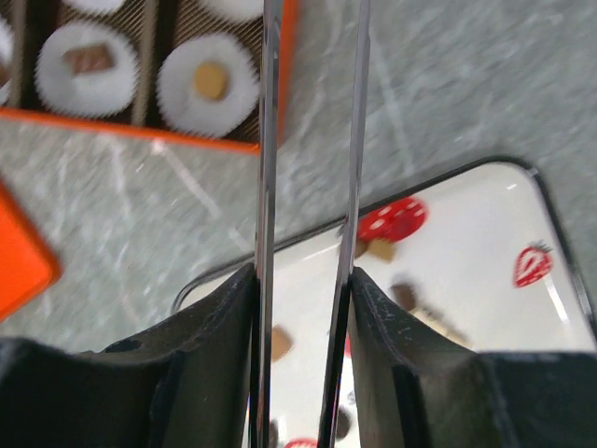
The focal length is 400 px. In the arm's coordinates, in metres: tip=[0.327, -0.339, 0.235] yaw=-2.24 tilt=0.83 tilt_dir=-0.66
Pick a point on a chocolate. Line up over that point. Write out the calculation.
Chocolate: at (88, 60)
Going straight down, the gripper lands at: (319, 232)
Offset right in the picture ≈ -0.197 m
Offset up in the picture ≈ 0.146 m
Picture right, in the arm's axes = (cos(yaw), sin(yaw)) = (cos(-2.24), sin(-2.24)) = (-0.620, -0.784)
Picture up, in the arm's axes = (-sin(yaw), cos(yaw)) = (0.784, -0.620)
Move = offset right × picture right + offset up × picture up = -0.197 × (-0.620, -0.784) + 0.146 × (0.784, -0.620) = (0.237, 0.064) m
New position = tip + move = (0.327, -0.339) + (0.237, 0.064) = (0.564, -0.275) m
Length of the move = √(0.237² + 0.064²) = 0.245 m
Lined up before moving (within 0.02 m)? 0.245 ≥ 0.02, so no
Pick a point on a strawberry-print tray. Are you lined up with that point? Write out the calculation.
Strawberry-print tray: at (483, 261)
Going straight down, the gripper lands at: (319, 232)
Offset right in the picture ≈ 0.148 m
Offset up in the picture ≈ -0.026 m
Picture right, in the arm's axes = (cos(yaw), sin(yaw)) = (cos(-2.24), sin(-2.24)) = (-0.620, -0.784)
Picture up, in the arm's axes = (-sin(yaw), cos(yaw)) = (0.784, -0.620)
Move = offset right × picture right + offset up × picture up = 0.148 × (-0.620, -0.784) + (-0.026) × (0.784, -0.620) = (-0.112, -0.100) m
New position = tip + move = (0.327, -0.339) + (-0.112, -0.100) = (0.215, -0.439) m
Length of the move = √((-0.112)² + (-0.100)²) = 0.150 m
Lined up (within 0.02 m)? 0.150 ≥ 0.02, so no
